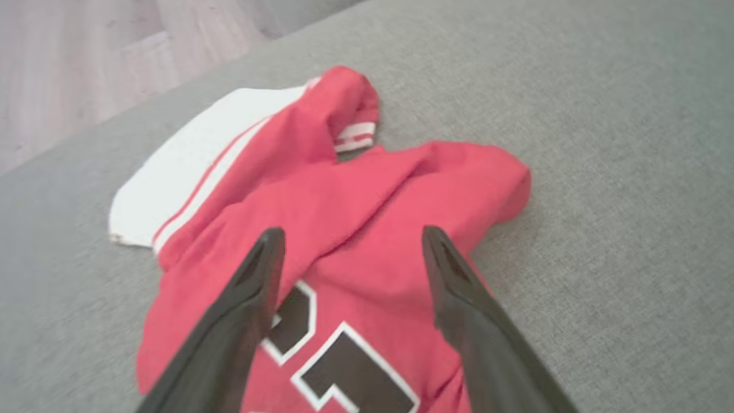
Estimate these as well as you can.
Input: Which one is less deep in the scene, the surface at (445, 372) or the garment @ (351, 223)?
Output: The surface at (445, 372).
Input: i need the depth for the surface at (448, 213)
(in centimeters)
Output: 14.6 cm.
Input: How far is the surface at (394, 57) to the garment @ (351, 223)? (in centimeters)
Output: 15.6 cm.
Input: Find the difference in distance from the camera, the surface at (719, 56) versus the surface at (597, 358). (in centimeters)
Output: 6.3 cm.
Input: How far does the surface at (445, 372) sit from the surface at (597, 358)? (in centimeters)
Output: 7.3 cm.
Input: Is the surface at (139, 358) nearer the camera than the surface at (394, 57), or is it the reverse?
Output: The surface at (139, 358).
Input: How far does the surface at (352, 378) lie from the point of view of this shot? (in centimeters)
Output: 12.8 cm.
